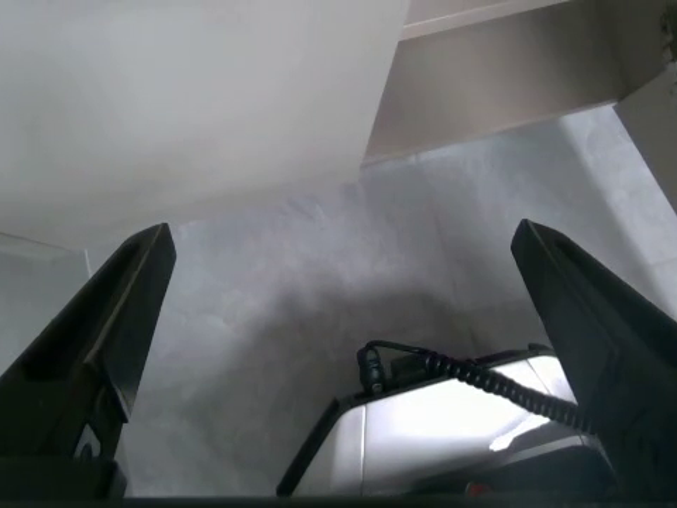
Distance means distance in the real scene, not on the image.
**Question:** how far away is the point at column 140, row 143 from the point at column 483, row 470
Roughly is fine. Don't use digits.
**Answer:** Forty-five centimetres

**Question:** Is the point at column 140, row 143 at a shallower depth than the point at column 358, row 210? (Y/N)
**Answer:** Y

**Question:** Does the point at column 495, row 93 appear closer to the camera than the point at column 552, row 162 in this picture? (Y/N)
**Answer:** Y

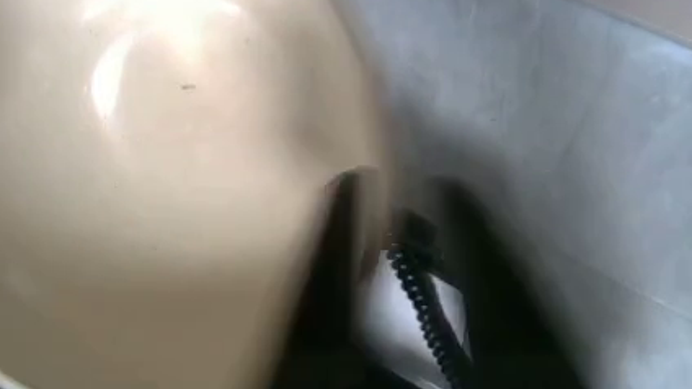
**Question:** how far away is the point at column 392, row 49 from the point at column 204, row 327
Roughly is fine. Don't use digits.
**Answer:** Fifty-eight centimetres

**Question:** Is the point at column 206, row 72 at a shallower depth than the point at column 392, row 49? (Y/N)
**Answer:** Y

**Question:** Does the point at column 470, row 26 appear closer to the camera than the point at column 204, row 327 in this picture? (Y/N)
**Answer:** N

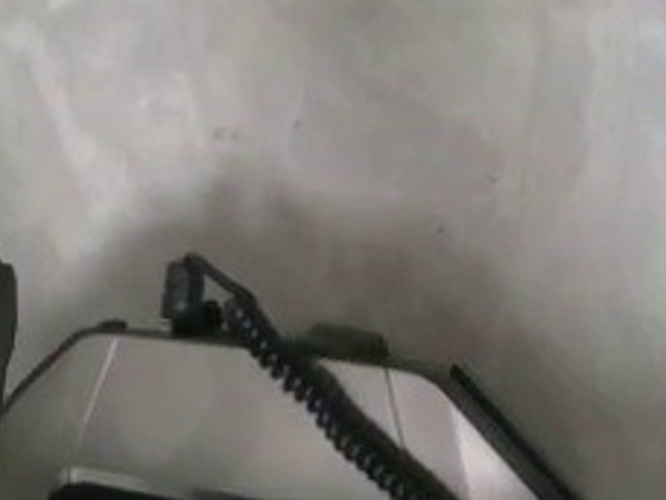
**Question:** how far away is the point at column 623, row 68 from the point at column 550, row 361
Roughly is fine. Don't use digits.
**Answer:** Twenty-three centimetres

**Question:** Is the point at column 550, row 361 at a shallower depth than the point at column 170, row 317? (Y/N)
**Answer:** N

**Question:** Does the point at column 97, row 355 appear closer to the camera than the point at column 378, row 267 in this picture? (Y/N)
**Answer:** Y

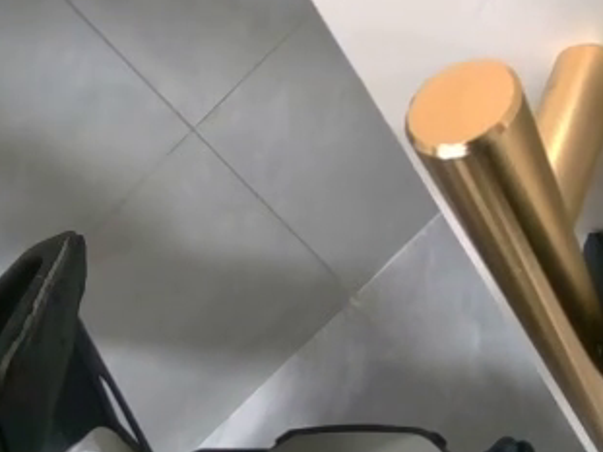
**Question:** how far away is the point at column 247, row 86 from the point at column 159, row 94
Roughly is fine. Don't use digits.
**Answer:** Nine centimetres

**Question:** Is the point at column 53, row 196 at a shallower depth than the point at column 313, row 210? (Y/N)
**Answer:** Y

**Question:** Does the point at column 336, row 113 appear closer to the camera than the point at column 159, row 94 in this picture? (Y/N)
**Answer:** N

